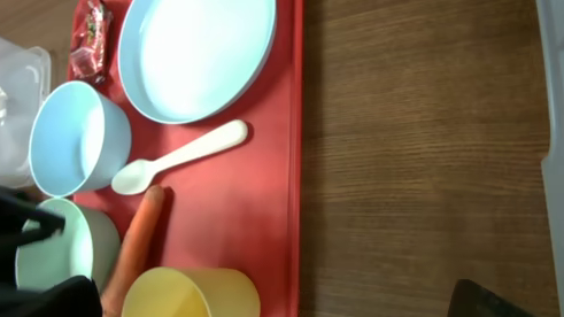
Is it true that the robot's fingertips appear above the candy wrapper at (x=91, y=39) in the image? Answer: no
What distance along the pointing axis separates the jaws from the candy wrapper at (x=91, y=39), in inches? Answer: 15
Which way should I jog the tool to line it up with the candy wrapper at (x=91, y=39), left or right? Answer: left
